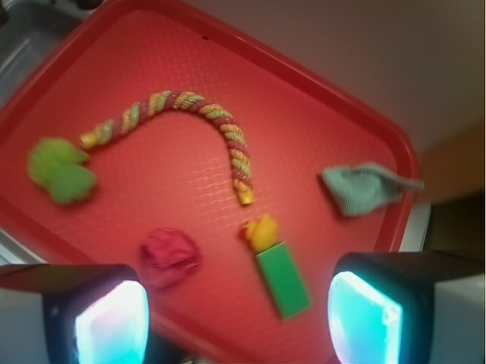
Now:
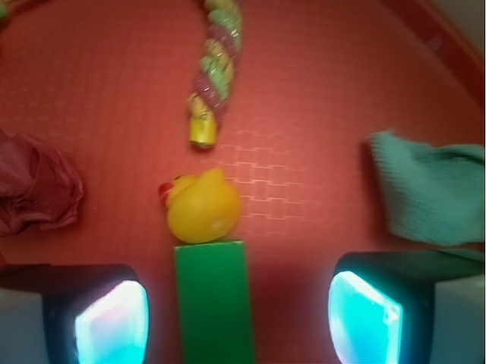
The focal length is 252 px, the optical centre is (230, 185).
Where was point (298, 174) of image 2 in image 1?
[293, 201]
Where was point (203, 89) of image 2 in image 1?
[242, 177]
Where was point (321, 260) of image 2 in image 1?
[317, 238]
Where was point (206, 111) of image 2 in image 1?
[247, 187]
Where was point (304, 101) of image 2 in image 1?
[284, 164]
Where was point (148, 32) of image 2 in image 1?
[194, 151]
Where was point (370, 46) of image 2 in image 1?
[305, 122]
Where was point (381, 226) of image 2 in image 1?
[338, 212]
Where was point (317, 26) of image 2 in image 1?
[276, 120]
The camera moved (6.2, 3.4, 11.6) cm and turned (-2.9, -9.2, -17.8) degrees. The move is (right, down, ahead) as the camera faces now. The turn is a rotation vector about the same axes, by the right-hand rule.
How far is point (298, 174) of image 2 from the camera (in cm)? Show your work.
In image 1: (293, 201)
Lens distortion: small
Without the rotation = (293, 201) rotated by (2.9, 9.2, 17.8) degrees = (331, 215)
Parallax in y = 215 − 174 = 41 px
Pixels from centre = 215 − 185 = 30 px
Depth = (focal length × move down − pixels from centre × move ahead) / parallax = (252 × 3.4 − 30 × 11.6) / 41 = (856.8 − 348) / 41 = 508.8 / 41 = 12.4 cm
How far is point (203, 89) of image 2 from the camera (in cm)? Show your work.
In image 1: (242, 177)
Lens distortion: small
Without the rotation = (242, 177) rotated by (2.9, 9.2, 17.8) degrees = (287, 175)
Parallax in y = 175 − 89 = 86 px
Pixels from centre = 175 − 185 = -10 px
Depth = (focal length × move down − pixels from centre × move ahead) / parallax = (252 × 3.4 − (-10) × 11.6) / 86 = (856.8 − (-116)) / 86 = 972.8 / 86 = 11.3 cm
